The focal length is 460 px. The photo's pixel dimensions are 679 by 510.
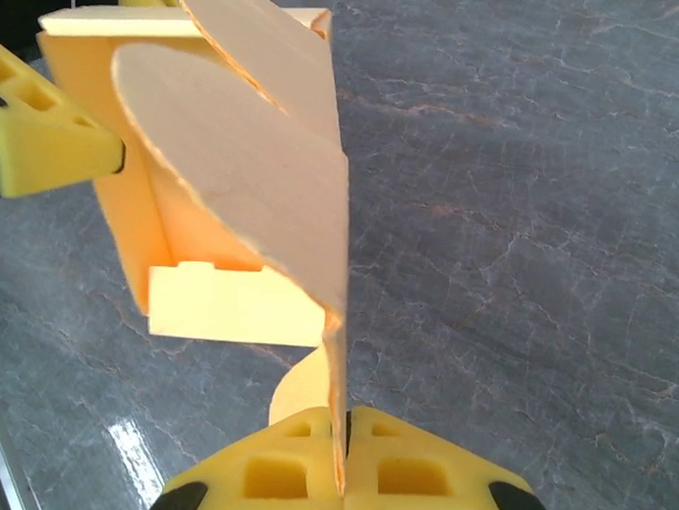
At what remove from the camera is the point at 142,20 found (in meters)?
0.163

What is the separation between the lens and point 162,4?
0.733 feet

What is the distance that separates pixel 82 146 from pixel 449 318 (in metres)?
0.253

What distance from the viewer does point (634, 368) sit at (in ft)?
0.957

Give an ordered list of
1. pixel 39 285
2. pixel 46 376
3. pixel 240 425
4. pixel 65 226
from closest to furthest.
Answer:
pixel 240 425
pixel 46 376
pixel 39 285
pixel 65 226

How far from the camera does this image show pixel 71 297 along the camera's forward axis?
383 mm

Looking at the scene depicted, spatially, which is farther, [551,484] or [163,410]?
[163,410]

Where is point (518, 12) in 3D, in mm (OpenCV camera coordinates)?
(185, -250, 466)

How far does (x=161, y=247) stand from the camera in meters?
0.245

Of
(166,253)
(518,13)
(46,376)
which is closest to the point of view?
(166,253)

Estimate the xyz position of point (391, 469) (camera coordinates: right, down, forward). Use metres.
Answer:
(0.008, 0.033, 0.069)

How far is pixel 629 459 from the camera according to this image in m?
0.268

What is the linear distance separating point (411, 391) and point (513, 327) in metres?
0.085

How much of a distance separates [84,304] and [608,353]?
399 millimetres

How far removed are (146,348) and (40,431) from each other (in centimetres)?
9.2

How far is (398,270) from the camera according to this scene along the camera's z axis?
1.149ft

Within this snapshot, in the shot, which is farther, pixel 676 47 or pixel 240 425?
pixel 676 47

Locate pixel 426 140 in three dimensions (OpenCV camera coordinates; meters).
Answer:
(0.077, -0.102, 0.405)

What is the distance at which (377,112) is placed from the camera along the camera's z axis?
16.91 inches

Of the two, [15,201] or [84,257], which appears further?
[15,201]

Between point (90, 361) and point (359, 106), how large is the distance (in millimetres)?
320

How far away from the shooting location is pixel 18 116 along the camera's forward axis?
0.138m

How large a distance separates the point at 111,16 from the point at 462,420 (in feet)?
0.931
